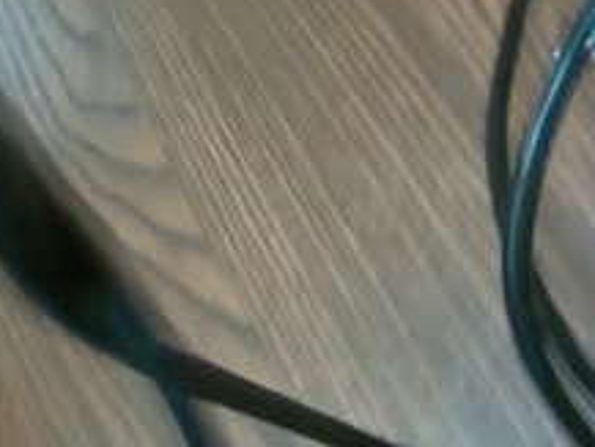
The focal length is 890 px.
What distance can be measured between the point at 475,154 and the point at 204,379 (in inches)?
4.07

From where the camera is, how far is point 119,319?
298 millimetres

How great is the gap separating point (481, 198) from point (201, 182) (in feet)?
0.296

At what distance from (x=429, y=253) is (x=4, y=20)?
0.212 metres

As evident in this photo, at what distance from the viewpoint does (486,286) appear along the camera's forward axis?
0.245m

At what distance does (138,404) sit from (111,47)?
0.133 meters

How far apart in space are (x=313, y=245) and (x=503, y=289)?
0.055 metres

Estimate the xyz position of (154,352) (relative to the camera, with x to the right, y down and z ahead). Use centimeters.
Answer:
(-4.7, 4.2, 28.8)

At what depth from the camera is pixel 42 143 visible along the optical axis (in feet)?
1.097

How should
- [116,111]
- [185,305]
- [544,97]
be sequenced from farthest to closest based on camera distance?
[116,111] > [185,305] > [544,97]

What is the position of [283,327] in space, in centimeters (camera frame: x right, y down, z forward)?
(-0.5, 3.1, 26.9)

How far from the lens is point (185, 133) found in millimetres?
302

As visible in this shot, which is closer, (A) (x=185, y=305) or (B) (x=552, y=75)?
(B) (x=552, y=75)

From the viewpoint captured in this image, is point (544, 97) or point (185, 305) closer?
point (544, 97)

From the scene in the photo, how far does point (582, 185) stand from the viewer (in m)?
0.241

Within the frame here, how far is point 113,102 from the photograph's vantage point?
322 millimetres

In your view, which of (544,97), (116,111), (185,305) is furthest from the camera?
(116,111)

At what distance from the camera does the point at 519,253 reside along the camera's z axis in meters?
0.244

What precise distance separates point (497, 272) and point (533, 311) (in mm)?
13

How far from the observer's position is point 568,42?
251 mm

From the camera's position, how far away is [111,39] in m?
0.329

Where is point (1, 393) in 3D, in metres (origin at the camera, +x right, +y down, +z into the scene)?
(-0.109, 0.063, 0.316)
